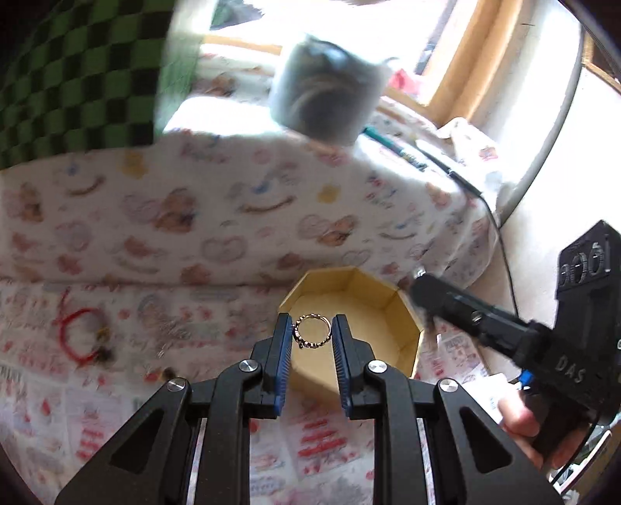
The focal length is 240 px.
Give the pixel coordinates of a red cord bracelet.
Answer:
(78, 333)

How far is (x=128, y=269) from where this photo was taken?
16.0 cm

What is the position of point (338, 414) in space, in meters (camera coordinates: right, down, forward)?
(0.024, 0.126, 0.163)

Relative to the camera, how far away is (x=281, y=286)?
0.777 feet

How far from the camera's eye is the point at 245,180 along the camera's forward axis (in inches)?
5.49

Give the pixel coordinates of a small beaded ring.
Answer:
[312, 336]

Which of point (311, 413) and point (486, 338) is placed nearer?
point (486, 338)

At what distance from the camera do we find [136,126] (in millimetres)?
73

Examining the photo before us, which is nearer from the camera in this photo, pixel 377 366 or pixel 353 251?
pixel 377 366

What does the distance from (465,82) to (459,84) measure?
1.4cm

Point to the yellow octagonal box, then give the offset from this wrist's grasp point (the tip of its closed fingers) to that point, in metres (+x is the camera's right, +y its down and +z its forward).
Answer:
(372, 310), offset (0.067, 0.020, 0.113)

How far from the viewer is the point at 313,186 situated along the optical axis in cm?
15.8

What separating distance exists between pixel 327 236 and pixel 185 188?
12.3 centimetres

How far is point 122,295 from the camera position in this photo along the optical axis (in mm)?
163

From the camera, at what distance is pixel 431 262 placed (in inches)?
11.01

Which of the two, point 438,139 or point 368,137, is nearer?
point 368,137

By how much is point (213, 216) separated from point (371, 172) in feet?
0.38

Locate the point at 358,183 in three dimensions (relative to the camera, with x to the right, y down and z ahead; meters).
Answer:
(0.035, -0.054, 0.162)

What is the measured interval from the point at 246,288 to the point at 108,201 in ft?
0.48

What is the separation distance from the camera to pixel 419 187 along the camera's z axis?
18.1 cm
